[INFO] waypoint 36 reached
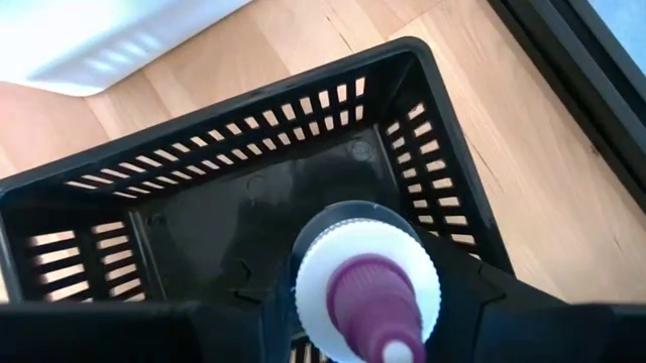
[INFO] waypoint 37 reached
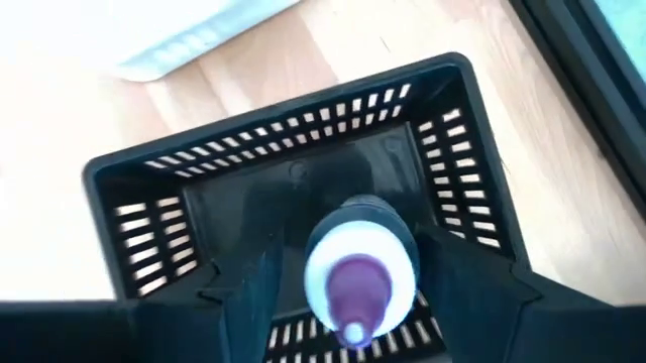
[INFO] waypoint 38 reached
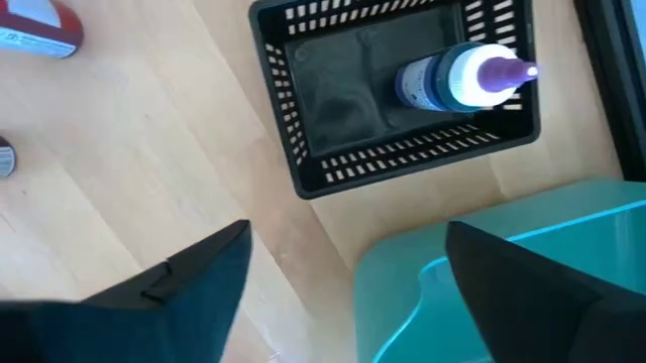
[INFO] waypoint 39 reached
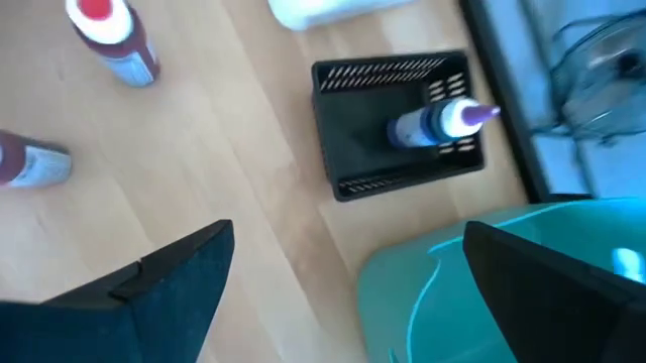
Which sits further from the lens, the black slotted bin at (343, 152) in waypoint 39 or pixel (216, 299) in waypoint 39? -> the black slotted bin at (343, 152) in waypoint 39
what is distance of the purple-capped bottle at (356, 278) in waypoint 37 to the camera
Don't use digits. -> seven centimetres
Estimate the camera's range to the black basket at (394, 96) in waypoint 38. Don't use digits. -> twenty-four centimetres
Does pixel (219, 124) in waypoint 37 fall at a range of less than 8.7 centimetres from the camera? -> no
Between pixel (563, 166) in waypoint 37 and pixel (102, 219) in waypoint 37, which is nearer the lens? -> pixel (102, 219) in waypoint 37
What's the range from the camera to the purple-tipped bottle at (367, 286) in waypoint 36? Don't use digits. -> six centimetres
